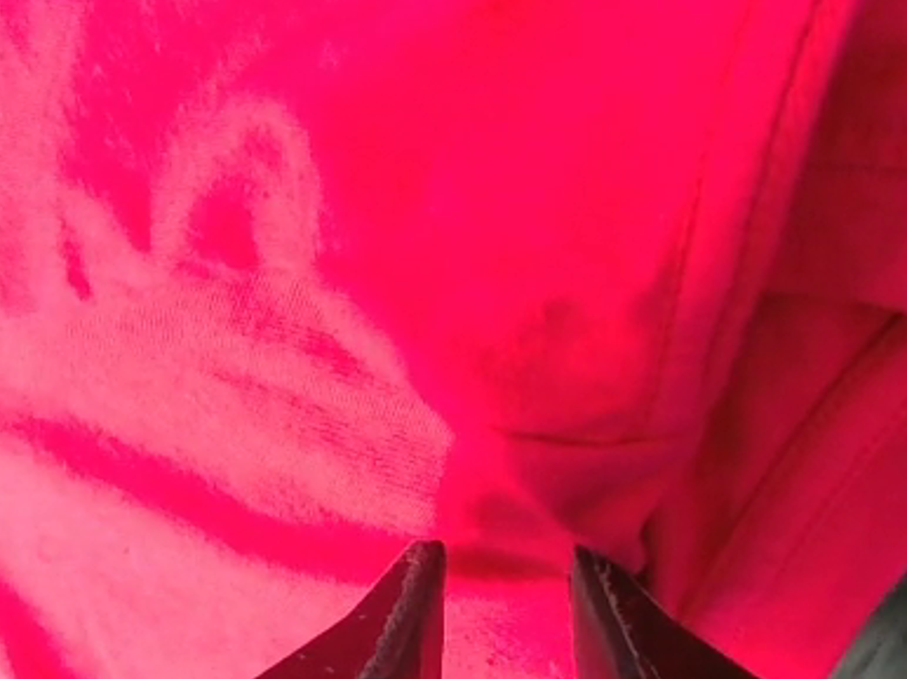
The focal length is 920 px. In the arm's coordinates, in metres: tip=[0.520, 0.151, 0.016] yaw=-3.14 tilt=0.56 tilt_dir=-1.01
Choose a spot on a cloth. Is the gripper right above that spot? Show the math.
Cloth: at (280, 231)
Where the gripper would land: (506, 562)
Offset right in the image ≈ -0.033 m
Offset up in the image ≈ 0.053 m
Image right, in the arm's axes = (cos(yaw), sin(yaw)) = (cos(-3.14), sin(-3.14)) = (-1.000, -0.002)
Image up, in the arm's axes = (-sin(yaw), cos(yaw)) = (0.002, -1.000)
Move = offset right × image right + offset up × image up = -0.033 × (-1.000, -0.002) + 0.053 × (0.002, -1.000) = (0.033, -0.053) m
Target = tip + move = (0.520, 0.151) + (0.033, -0.053) = (0.553, 0.098) m
Distance to move = √(0.033² + (-0.053)²) = 0.062 m
Lined up (within 0.02 m)? 0.062 ≥ 0.02, so no
